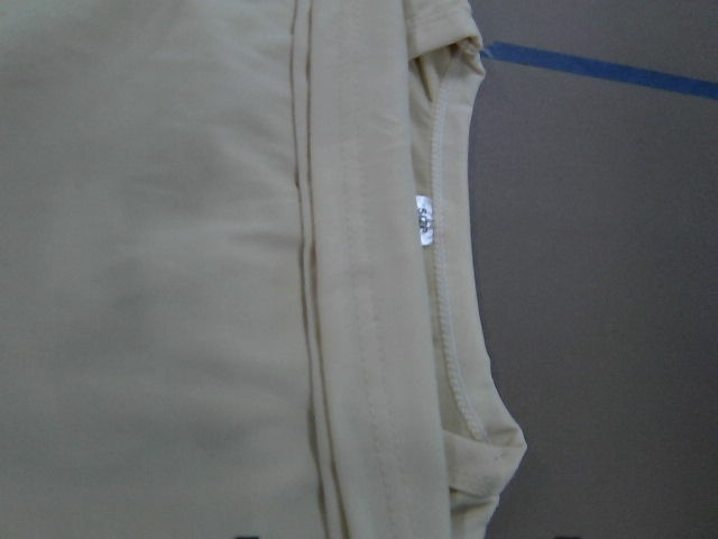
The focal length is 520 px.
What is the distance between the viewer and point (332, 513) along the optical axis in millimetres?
165

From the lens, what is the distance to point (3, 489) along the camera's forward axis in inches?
5.66

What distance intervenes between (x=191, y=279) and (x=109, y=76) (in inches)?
3.18

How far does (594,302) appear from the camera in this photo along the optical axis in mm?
211

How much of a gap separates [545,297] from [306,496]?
0.117 meters

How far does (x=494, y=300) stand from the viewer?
20.1 centimetres

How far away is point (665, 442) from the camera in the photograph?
0.658ft

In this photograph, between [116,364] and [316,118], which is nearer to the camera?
[116,364]

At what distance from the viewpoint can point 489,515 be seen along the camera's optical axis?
17.6 cm

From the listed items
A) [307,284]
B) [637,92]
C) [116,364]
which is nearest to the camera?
[116,364]

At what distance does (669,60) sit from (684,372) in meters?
0.156

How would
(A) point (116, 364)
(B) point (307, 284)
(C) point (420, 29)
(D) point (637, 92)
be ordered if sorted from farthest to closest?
(D) point (637, 92) > (C) point (420, 29) > (B) point (307, 284) > (A) point (116, 364)

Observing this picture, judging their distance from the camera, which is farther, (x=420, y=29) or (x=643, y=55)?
(x=643, y=55)

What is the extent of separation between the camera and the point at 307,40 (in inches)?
8.02

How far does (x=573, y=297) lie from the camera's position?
0.210 m

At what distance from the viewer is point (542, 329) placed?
202 millimetres

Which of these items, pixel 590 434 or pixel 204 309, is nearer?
pixel 204 309

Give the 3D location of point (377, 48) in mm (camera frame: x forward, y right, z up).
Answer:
(205, 7, 87)

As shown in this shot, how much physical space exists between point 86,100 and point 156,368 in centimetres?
9.9

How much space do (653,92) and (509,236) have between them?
116 mm

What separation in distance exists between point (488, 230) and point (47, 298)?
0.158 metres

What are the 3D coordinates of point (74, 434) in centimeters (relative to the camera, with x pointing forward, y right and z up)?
(15.3, -8.4, -4.9)

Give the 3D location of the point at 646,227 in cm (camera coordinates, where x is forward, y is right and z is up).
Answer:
(22.7, 12.5, 1.8)
